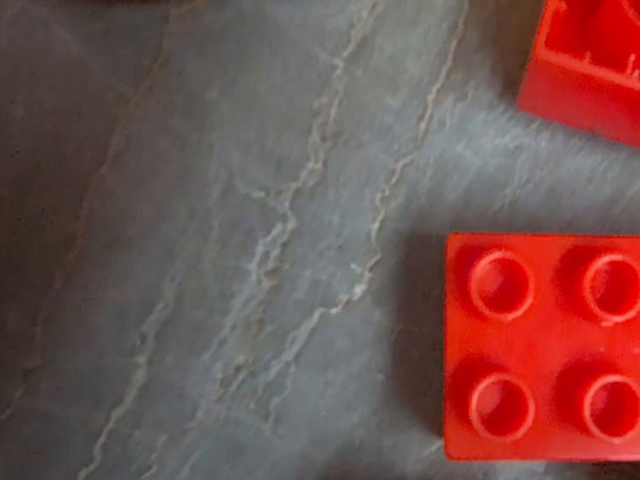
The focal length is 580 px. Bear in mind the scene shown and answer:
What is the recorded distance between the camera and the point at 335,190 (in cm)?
10.9

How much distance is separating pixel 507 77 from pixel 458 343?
5.0 centimetres

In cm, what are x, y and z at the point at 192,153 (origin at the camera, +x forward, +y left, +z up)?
(11.4, 2.0, 1.3)

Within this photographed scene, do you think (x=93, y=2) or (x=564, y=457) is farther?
(x=93, y=2)

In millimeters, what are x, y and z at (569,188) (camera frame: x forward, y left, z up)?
(101, -45, 9)

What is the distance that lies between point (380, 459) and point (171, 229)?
5.3 centimetres

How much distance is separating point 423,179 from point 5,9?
0.253 feet

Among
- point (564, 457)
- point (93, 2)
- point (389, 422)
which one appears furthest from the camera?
point (93, 2)

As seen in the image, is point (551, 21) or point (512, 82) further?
point (512, 82)

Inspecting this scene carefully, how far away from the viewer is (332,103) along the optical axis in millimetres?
111

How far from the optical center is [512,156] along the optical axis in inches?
4.07

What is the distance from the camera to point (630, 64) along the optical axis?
0.09m

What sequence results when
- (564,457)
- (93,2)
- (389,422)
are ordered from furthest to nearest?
(93,2), (389,422), (564,457)

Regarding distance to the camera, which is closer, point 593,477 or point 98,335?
point 593,477

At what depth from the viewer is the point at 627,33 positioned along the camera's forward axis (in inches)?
3.30

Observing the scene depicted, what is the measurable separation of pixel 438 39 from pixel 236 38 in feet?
0.12

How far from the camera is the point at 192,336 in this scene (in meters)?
0.11

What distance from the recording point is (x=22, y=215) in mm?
118

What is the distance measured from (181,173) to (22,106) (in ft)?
0.10

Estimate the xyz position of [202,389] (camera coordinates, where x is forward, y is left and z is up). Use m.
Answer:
(0.107, 0.020, -0.025)

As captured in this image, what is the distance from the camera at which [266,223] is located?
110mm

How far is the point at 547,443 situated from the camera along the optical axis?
7.6 cm
